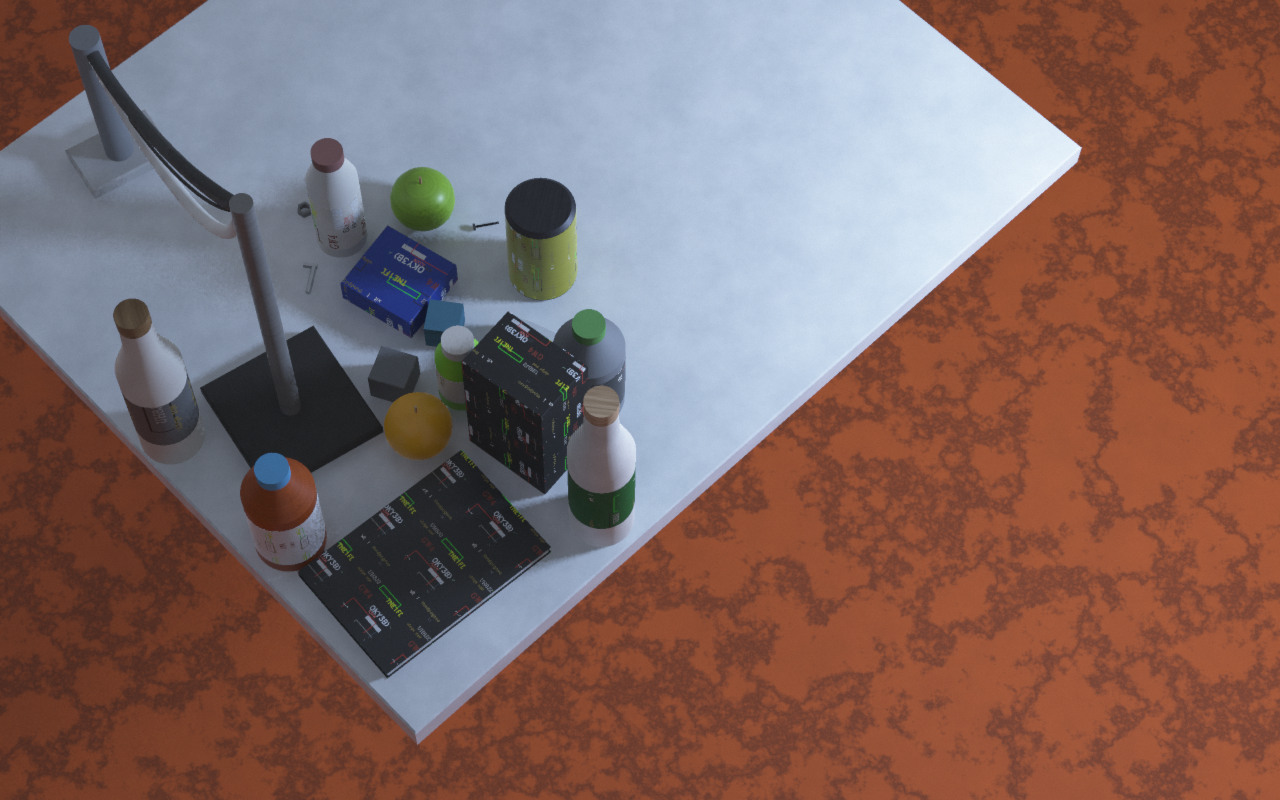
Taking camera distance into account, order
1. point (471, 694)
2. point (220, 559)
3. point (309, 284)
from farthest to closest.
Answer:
point (220, 559), point (309, 284), point (471, 694)

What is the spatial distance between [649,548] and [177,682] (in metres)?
0.590

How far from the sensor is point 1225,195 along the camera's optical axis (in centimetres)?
331.0

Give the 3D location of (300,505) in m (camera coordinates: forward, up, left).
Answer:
(2.169, -0.092, 0.295)

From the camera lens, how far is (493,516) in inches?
89.53

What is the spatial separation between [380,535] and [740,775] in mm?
821

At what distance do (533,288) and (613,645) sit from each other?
0.757 meters

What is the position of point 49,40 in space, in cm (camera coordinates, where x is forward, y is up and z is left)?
(340.0, 48.9, 80.3)

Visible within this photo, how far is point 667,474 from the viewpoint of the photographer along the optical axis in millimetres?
2308

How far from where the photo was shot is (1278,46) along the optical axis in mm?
3421

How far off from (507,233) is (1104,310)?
1.163 m

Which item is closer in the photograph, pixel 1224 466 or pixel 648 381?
pixel 648 381

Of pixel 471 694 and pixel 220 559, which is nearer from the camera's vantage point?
pixel 471 694

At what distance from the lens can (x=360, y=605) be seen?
2.232 m

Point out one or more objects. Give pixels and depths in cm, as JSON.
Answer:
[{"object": "box", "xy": [524, 400], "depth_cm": 216.5}]

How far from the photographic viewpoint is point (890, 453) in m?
3.129

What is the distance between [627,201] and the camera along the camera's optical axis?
2.443 metres

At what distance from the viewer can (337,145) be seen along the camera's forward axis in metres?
2.292
